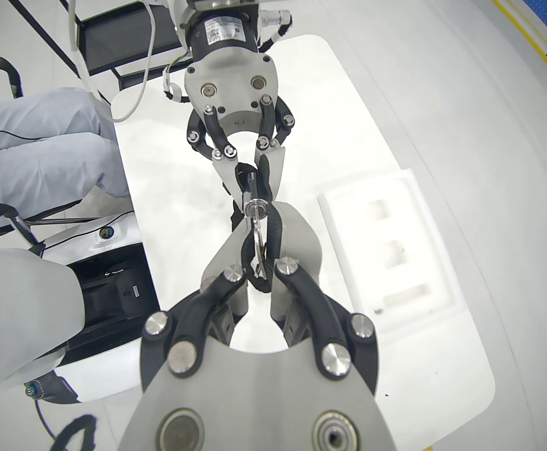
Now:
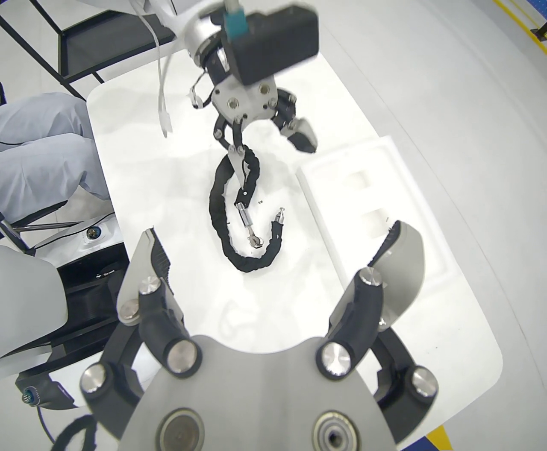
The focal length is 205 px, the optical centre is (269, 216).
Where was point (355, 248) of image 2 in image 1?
[370, 276]
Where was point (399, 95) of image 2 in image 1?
[413, 112]
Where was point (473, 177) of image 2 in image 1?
[479, 199]
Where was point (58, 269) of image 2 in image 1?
[69, 266]
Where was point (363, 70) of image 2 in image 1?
[380, 83]
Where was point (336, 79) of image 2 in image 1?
[361, 104]
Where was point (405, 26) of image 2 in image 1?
[424, 41]
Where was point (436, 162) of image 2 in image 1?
[444, 181]
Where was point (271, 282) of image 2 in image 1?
hidden
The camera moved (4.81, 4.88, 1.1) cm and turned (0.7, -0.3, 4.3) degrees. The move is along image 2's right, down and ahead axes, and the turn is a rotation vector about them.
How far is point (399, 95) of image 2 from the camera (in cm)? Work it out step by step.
In image 1: (413, 112)
Lens distortion: too large to triangulate
Depth by eye ≈ 124.4 cm
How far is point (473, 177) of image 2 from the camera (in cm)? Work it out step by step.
In image 1: (479, 199)
Lens distortion: too large to triangulate
Depth by eye ≈ 112.7 cm
